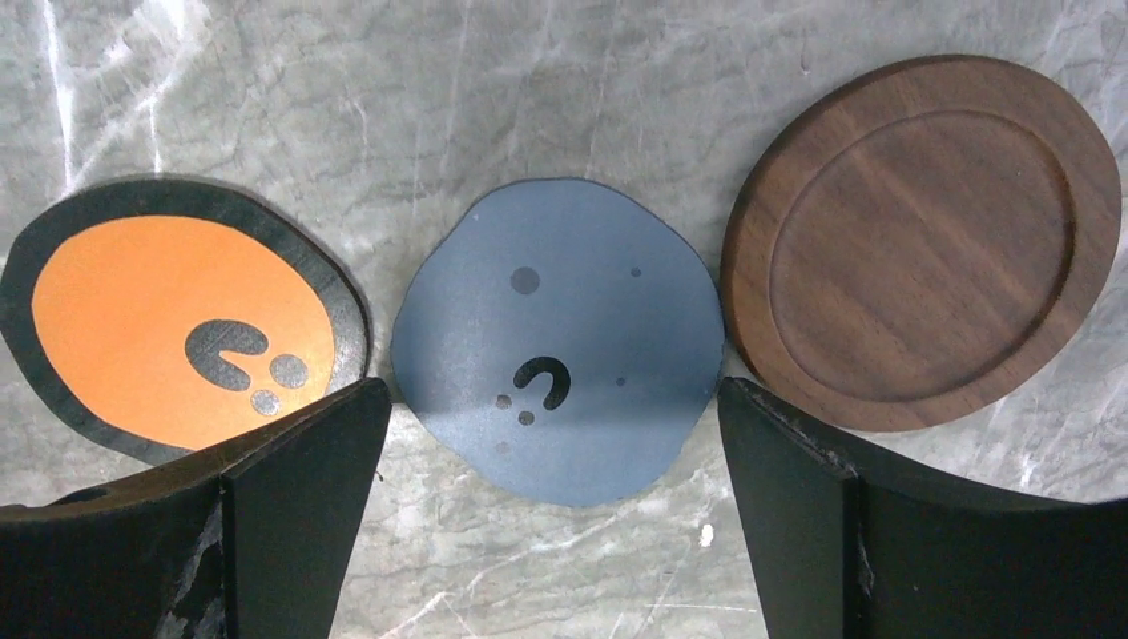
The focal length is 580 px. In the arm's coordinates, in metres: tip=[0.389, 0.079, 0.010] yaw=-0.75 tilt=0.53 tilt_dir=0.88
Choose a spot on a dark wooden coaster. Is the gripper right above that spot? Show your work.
Dark wooden coaster: at (922, 236)
Where the gripper would land: (552, 386)
Gap right in the image ≈ 0.087 m
Gap up in the image ≈ 0.040 m
Image right, in the arm's axes = (cos(yaw), sin(yaw)) = (cos(-0.75), sin(-0.75)) = (0.732, -0.682)
Image up, in the arm's axes = (-sin(yaw), cos(yaw)) = (0.682, 0.732)
Move = gap right × image right + gap up × image up = 0.087 × (0.732, -0.682) + 0.040 × (0.682, 0.732) = (0.091, -0.030) m
New position = tip + move = (0.389, 0.079) + (0.091, -0.030) = (0.480, 0.049) m
Length of the move = √(0.091² + (-0.030)²) = 0.096 m
Lined up (within 0.02 m)? 0.096 ≥ 0.02, so no
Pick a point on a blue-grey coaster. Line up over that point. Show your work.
Blue-grey coaster: at (558, 333)
Where the gripper would land: (552, 386)
Gap right in the image ≈ 0.001 m
Gap up in the image ≈ 0.015 m
Image right, in the arm's axes = (cos(yaw), sin(yaw)) = (cos(-0.75), sin(-0.75)) = (0.732, -0.682)
Image up, in the arm's axes = (-sin(yaw), cos(yaw)) = (0.682, 0.732)
Move = gap right × image right + gap up × image up = 0.001 × (0.732, -0.682) + 0.015 × (0.682, 0.732) = (0.011, 0.010) m
New position = tip + move = (0.389, 0.079) + (0.011, 0.010) = (0.400, 0.089) m
Length of the move = √(0.011² + 0.010²) = 0.015 m
Lined up before the move (within 0.02 m)? 0.015 < 0.02, so yes
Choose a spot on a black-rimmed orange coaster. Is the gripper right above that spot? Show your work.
Black-rimmed orange coaster: at (185, 322)
Where the gripper would land: (552, 386)
Gap right in the image ≈ -0.092 m
Gap up in the image ≈ 0.018 m
Image right, in the arm's axes = (cos(yaw), sin(yaw)) = (cos(-0.75), sin(-0.75)) = (0.732, -0.682)
Image up, in the arm's axes = (-sin(yaw), cos(yaw)) = (0.682, 0.732)
Move = gap right × image right + gap up × image up = -0.092 × (0.732, -0.682) + 0.018 × (0.682, 0.732) = (-0.055, 0.076) m
New position = tip + move = (0.389, 0.079) + (-0.055, 0.076) = (0.334, 0.155) m
Length of the move = √((-0.055)² + 0.076²) = 0.094 m
Lined up (within 0.02 m)? 0.094 ≥ 0.02, so no
